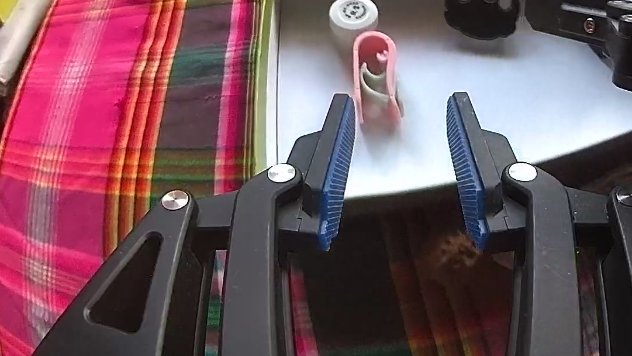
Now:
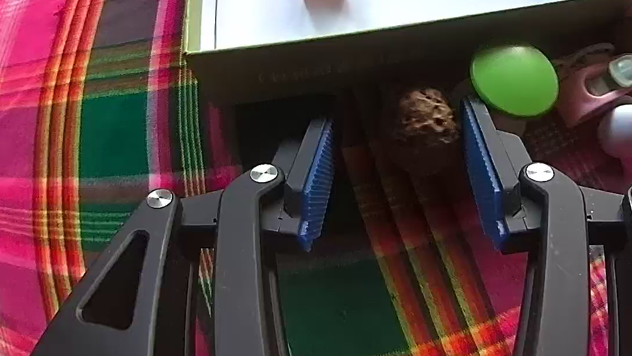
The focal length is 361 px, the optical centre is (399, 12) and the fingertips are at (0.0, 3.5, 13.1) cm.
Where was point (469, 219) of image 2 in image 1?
[491, 322]
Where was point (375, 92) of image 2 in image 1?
[421, 218]
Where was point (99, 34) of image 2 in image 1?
[162, 135]
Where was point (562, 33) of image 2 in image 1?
[597, 155]
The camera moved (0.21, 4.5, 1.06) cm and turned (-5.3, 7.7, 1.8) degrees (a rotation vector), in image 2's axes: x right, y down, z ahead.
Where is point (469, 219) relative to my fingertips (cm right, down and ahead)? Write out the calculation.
Same point in image 1: (491, 322)
Lens distortion: too large to triangulate
Depth by eye ≈ 11.1 cm
Right of the camera ≈ 2.4 cm
Down from the camera ≈ 7.3 cm
Offset = (right, down, depth) − fingertips = (2.4, 7.3, 11.1) − (0.0, 3.5, 13.1) = (2.4, 3.8, -2.0) cm
If I closed now, would that point be between the fingertips? no
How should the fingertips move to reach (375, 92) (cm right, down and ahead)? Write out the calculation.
Same point in image 1: (421, 218)
Lens distortion: too large to triangulate
Depth by eye ≈ 13.9 cm
Right of the camera = (x − centre x) × depth ÷ focal length = (375 − 399) × 13.9 ÷ 361 = -0.9 cm
Down from the camera = (y − centre y) × depth ÷ focal length = (92 − 12) × 13.9 ÷ 361 = 3.1 cm
Offset = (right, down, depth) − fingertips = (-0.9, 3.1, 13.9) − (0.0, 3.5, 13.1) = (-0.9, -0.4, 0.8) cm
If I closed now, would that point be between the fingertips? maybe
